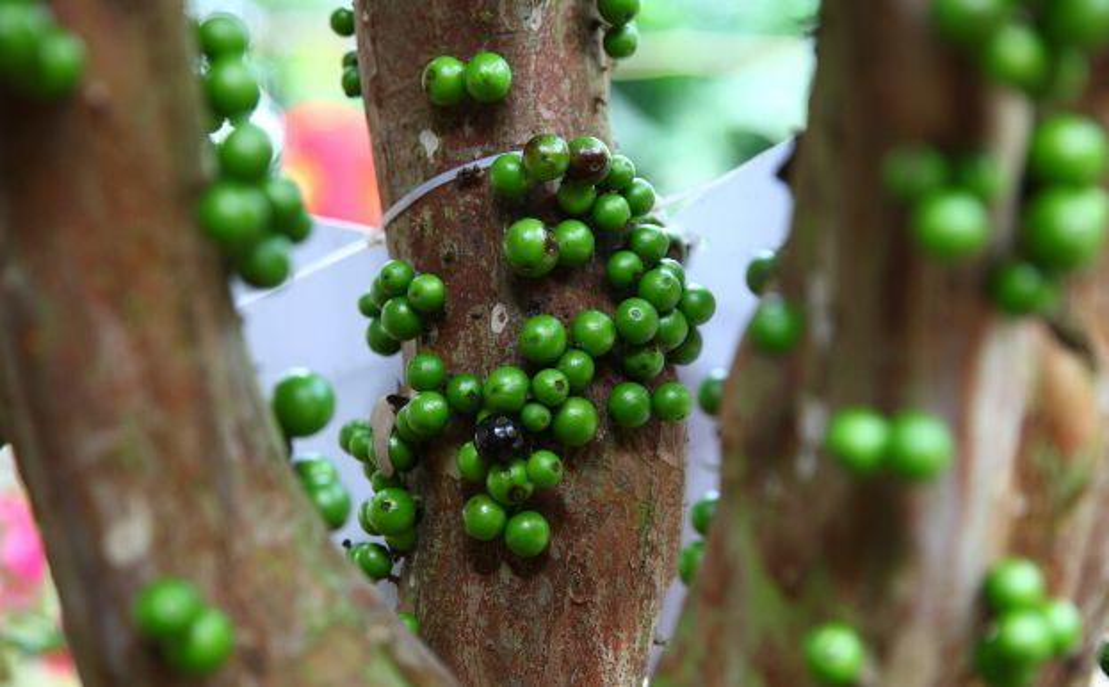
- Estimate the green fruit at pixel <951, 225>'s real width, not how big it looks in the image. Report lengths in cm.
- 1.6 cm.
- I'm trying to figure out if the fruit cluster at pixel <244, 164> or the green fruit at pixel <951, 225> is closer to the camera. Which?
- The green fruit.
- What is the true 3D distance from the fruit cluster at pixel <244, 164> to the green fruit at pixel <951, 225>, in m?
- 0.175 m.
